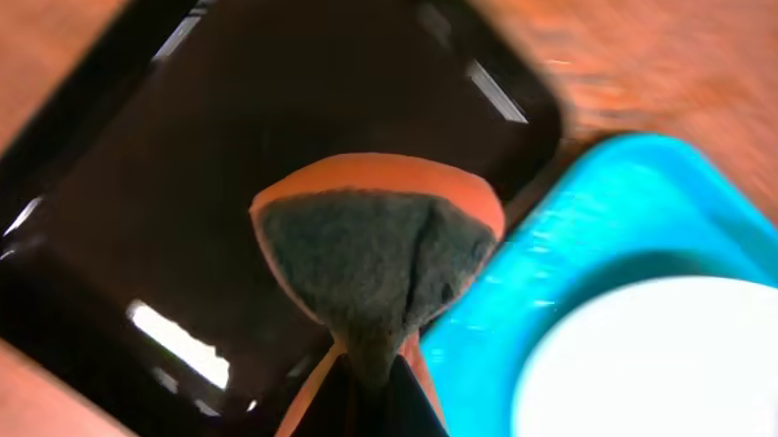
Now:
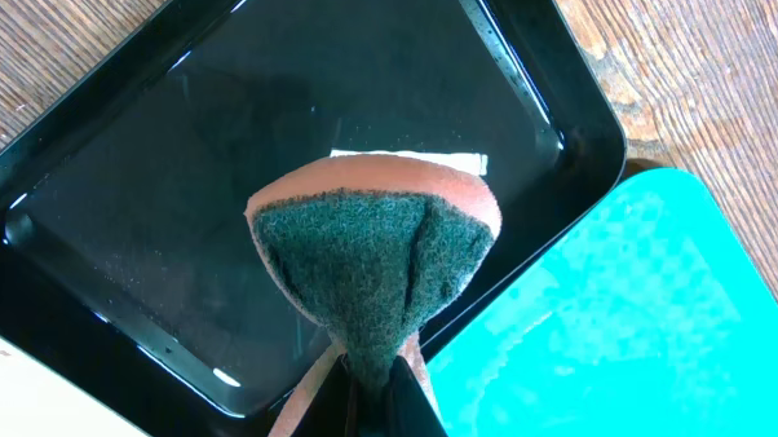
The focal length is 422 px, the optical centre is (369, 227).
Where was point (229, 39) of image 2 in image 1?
[184, 61]
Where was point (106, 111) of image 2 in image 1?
[85, 137]
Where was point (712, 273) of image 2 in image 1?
[735, 248]
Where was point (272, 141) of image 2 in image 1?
[233, 149]
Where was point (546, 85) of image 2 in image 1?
[498, 69]
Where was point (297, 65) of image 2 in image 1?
[248, 76]
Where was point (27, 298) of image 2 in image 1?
[29, 307]
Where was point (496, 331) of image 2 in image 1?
[487, 325]
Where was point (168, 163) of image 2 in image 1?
[143, 178]
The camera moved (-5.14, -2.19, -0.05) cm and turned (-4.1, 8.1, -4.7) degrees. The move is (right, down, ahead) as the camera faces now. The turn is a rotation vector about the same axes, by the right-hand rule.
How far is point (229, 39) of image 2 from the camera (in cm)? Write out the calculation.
In image 1: (184, 61)
Lens distortion: small
With the camera's turn undone = (184, 61) rotated by (4.1, -8.1, 4.7) degrees = (117, -8)
Parallax in x = 117 - 229 = -112 px
Pixels from centre = 117 - 369 = -252 px
Depth = (focal length * move right - pixels from centre * move ahead) / parallax = (422 * (-5.14) - (-252) * (-0.05)) / (-112) = (-2169.08 - 12.6) / (-112) = -2181.68 / (-112) = 19.5 cm
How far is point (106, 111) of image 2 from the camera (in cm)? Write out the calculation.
In image 1: (85, 137)
Lens distortion: small
With the camera's turn undone = (85, 137) rotated by (4.1, -8.1, 4.7) degrees = (-8, 63)
Parallax in x = -8 - 106 = -114 px
Pixels from centre = -8 - 369 = -377 px
Depth = (focal length * move right - pixels from centre * move ahead) / parallax = (422 * (-5.14) - (-377) * (-0.05)) / (-114) = (-2169.08 - 18.85) / (-114) = -2187.93 / (-114) = 19.2 cm
